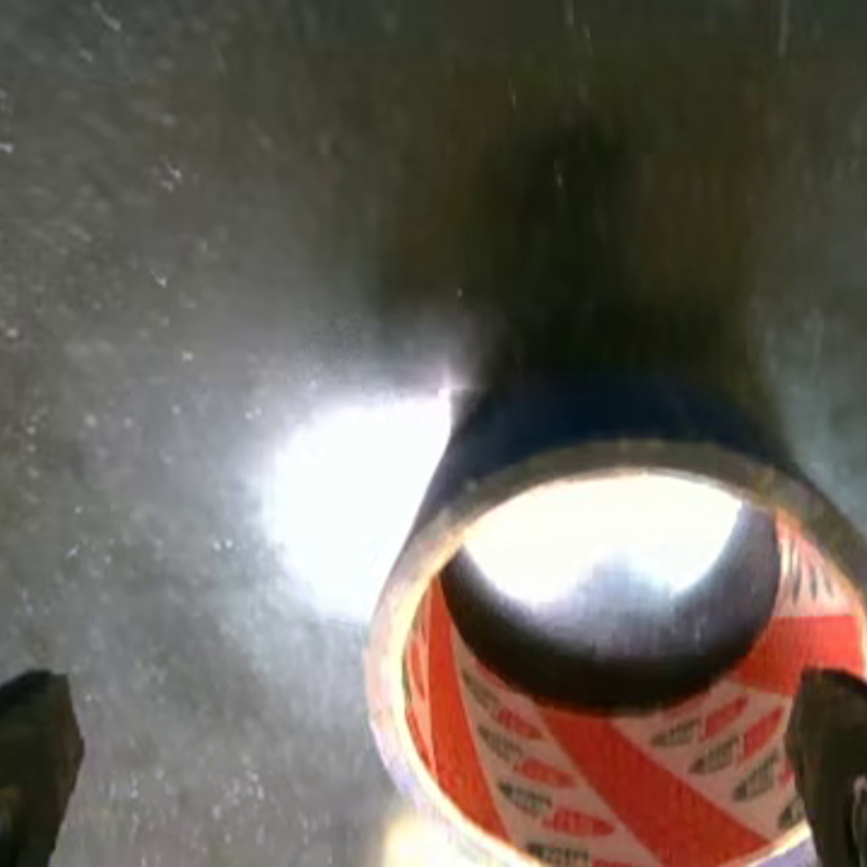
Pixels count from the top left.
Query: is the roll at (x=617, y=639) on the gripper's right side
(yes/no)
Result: Yes.
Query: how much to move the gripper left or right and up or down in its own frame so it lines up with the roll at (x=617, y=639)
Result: You'd move 4.2 cm right and 5.5 cm down.
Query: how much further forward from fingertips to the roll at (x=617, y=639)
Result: Roughly 6.8 cm ahead of the tips.
